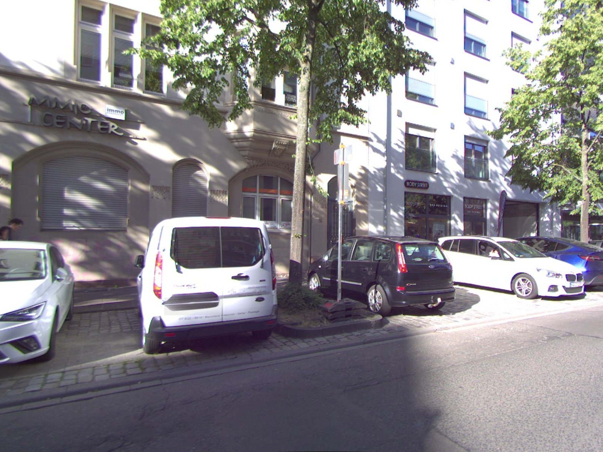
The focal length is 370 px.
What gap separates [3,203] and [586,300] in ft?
48.2

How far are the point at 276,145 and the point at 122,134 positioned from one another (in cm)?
447

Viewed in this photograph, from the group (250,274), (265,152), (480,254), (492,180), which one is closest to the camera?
(250,274)

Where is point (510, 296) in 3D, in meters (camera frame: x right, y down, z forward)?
(5.43, 1.75, 9.27)

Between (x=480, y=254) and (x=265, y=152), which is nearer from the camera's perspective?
(x=480, y=254)

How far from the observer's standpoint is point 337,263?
648 cm

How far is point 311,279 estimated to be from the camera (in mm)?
9793

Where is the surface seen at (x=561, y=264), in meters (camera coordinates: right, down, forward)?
(6.70, 0.97, 9.13)

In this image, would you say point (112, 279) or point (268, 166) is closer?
point (112, 279)

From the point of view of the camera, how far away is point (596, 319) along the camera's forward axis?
21.3 ft

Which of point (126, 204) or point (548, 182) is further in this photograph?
point (548, 182)

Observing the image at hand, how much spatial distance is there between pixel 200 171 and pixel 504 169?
15.6m

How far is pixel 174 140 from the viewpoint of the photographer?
37.6 ft

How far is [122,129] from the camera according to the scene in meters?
10.9

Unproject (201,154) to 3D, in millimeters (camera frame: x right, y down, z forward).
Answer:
(-3113, -2131, 11835)

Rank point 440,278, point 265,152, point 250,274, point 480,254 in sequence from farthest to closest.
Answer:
point 265,152 → point 480,254 → point 440,278 → point 250,274

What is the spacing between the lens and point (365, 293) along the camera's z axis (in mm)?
7534

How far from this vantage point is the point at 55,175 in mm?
10502

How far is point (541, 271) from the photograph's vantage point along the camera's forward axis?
355 inches

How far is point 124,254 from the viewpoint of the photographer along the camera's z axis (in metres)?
11.0

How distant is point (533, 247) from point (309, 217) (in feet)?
24.0

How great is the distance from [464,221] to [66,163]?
18.3m

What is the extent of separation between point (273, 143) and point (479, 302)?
7.77 meters
